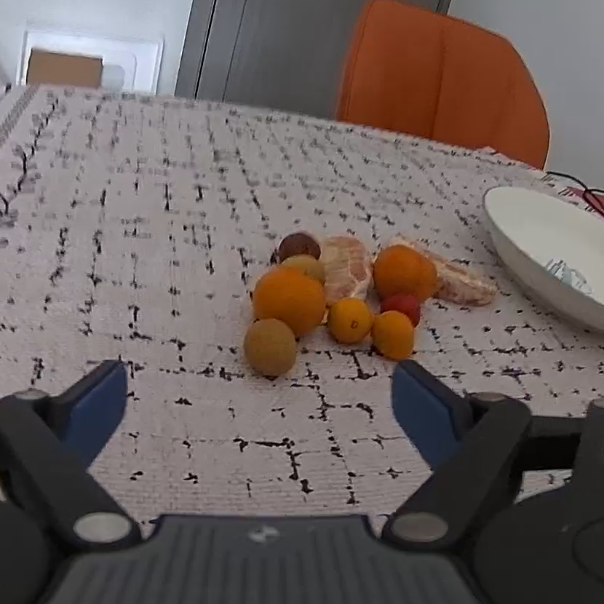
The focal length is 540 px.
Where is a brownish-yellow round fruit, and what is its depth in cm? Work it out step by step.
Position in the image: (269, 344)
Opposite edges: (266, 318), (274, 376)
Apparent span = √((274 − 266)² + (376 − 318)²) = 59 px
Actual span ≈ 2.8 cm
Depth = focal length × actual span / apparent span = 540 × 2.8 / 59 = 25.6 cm
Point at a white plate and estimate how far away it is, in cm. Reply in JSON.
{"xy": [573, 262], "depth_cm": 44.8}
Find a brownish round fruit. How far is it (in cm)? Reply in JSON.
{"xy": [297, 242], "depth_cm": 33.3}
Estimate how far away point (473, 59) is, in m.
0.943
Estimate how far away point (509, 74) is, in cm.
95.0
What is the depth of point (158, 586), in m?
0.049
